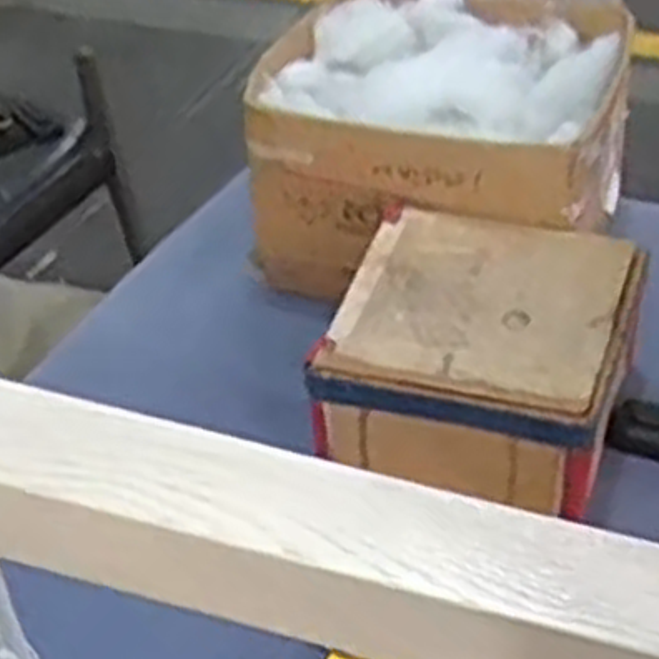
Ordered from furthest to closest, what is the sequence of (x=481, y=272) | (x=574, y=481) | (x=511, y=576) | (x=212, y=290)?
(x=212, y=290)
(x=481, y=272)
(x=574, y=481)
(x=511, y=576)

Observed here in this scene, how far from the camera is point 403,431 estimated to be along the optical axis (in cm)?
89.6

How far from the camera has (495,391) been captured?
878mm

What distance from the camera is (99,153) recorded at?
202.4 cm

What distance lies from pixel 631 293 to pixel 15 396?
693mm

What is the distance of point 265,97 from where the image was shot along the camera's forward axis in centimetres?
108.0

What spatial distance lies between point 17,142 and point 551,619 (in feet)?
6.209

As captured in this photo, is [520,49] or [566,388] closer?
[566,388]

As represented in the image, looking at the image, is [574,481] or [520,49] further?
[520,49]

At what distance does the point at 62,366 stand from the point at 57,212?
29.34 inches

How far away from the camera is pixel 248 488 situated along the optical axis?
0.342 metres

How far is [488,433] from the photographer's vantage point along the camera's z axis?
2.874ft

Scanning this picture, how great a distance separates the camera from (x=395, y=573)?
320mm

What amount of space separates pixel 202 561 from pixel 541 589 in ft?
0.309

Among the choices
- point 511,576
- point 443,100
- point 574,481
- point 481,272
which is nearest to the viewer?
point 511,576

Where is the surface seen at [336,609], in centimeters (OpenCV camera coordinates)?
(0.2, 7.7, 33.0)

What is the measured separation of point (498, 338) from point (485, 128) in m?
0.227

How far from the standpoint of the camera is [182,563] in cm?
34.1

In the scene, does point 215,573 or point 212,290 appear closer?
point 215,573

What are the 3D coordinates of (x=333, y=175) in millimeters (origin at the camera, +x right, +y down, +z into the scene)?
(3, -131, 1053)

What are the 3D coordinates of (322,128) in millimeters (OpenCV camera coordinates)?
(-7, -166, 1027)

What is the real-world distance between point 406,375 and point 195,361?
0.318 meters

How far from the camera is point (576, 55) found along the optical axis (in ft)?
3.662
